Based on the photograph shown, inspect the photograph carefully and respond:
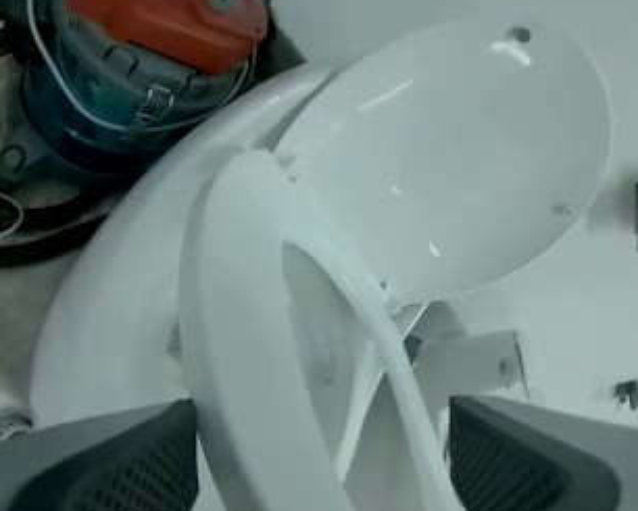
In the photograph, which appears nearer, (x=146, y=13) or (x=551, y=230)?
(x=146, y=13)

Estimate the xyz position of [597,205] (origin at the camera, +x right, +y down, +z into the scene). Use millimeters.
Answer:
(723, -129, 649)

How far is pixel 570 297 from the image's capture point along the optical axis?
863 mm

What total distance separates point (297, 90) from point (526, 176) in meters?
0.316

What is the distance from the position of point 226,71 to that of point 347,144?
0.245 m

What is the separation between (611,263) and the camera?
738mm

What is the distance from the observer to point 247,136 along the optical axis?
0.318m

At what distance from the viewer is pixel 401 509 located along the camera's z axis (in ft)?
2.231

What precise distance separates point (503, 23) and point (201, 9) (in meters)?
0.362

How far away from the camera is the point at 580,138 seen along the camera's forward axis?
32.2 cm

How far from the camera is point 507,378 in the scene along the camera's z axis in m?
0.705

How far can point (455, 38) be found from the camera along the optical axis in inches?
10.76

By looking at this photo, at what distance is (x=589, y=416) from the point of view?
52.72 inches

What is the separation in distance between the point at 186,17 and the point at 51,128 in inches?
11.46

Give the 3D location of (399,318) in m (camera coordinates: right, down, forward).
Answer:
(0.131, 0.103, 0.502)

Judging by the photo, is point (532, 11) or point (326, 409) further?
point (532, 11)

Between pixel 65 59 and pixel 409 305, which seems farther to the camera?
pixel 409 305
